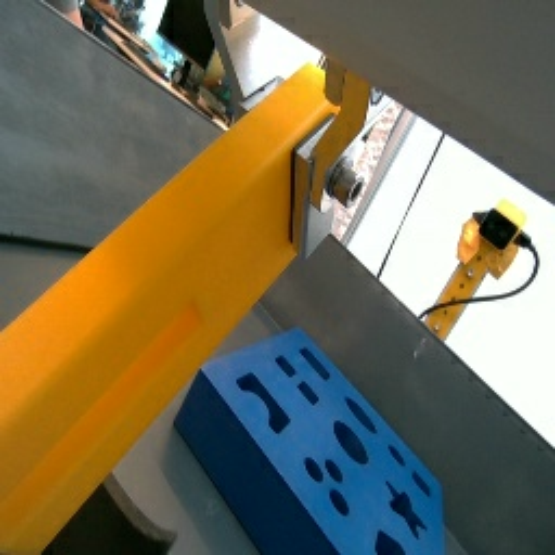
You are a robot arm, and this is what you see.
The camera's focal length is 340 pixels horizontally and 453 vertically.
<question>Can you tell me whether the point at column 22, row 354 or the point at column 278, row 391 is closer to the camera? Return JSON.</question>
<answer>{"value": "point at column 22, row 354"}</answer>
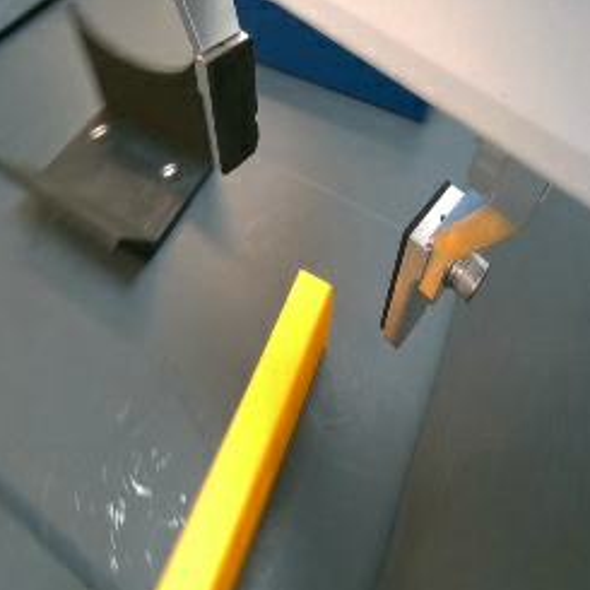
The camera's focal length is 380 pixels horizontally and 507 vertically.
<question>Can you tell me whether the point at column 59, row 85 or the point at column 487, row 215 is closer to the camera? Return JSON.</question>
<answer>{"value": "point at column 487, row 215"}</answer>
